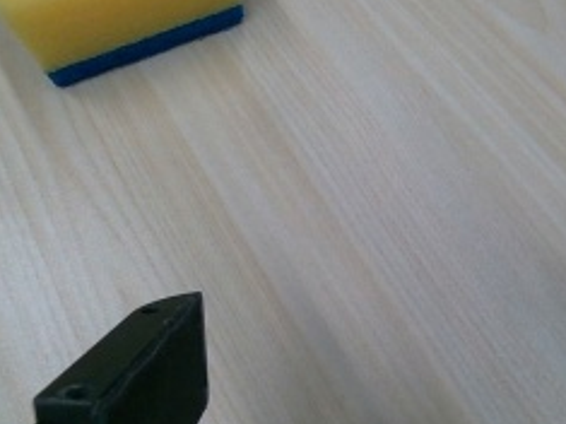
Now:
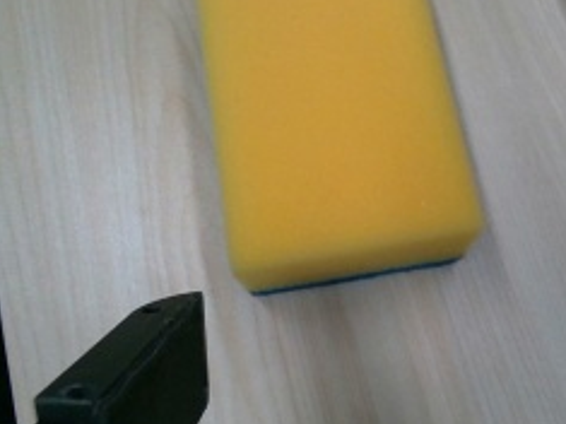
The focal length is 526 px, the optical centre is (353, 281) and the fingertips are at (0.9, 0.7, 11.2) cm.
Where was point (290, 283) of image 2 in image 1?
[83, 56]
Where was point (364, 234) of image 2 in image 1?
out of view
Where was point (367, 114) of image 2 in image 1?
out of view
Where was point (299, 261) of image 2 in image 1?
[78, 15]
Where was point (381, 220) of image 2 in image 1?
out of view
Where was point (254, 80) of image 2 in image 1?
out of view
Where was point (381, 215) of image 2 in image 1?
out of view
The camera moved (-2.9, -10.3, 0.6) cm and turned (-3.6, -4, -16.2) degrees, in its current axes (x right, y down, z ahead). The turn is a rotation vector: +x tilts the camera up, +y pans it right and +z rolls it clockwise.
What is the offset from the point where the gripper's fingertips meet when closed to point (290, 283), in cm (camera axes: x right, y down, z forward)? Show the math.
Same point in image 1: (83, 56)
Lens distortion: small
Without the rotation = (83, 56) rotated by (3.6, 4, 16.2) degrees = (197, -39)
Shift in y = -39 − 283 = -322 px
Pixels from centre = -39 − 281 = -320 px
Depth = (focal length × move down − pixels from centre × move ahead) / shift = (526 × (-10.3) − (-320) × 0.6) / (-322) = (-5417.8 − (-192)) / (-322) = -5225.8 / (-322) = 16.2 cm
Right of the camera = (x − centre x) × depth / focal length = (290 − 353) × 16.2 / 526 = -1.9 cm
Down from the camera = (y − centre y) × depth / focal length = (283 − 281) × 16.2 / 526 = 0.1 cm
Offset = (right, down, depth) − fingertips = (-1.9, 0.1, 16.2) − (0.9, 0.7, 11.2) = (-2.8, -0.6, 5.0) cm
Would closing now pinch that exact spot? no
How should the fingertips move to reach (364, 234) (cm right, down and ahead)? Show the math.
Same point in image 1: out of view, so can't triangulate
Depth by eye ≈ 14.3 cm
Right of the camera = (x − centre x) × depth / focal length = (364 − 353) × 14.3 / 526 = 0.3 cm
Down from the camera = (y − centre y) × depth / focal length = (234 − 281) × 14.3 / 526 = -1.3 cm
Offset = (right, down, depth) − fingertips = (0.3, -1.3, 14.3) − (0.9, 0.7, 11.2) = (-0.6, -2.0, 3.1) cm
Would closing now pinch that exact spot? no
